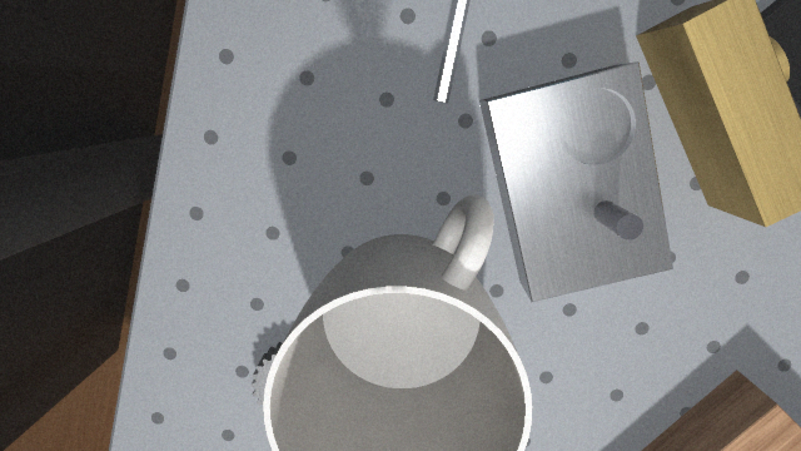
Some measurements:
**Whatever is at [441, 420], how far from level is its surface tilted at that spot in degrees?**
86

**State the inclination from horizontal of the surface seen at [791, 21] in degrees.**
0

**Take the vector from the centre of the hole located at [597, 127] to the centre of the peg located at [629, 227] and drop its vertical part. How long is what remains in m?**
0.035

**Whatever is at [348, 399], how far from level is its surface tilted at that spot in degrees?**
85

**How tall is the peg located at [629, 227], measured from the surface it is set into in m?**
0.028

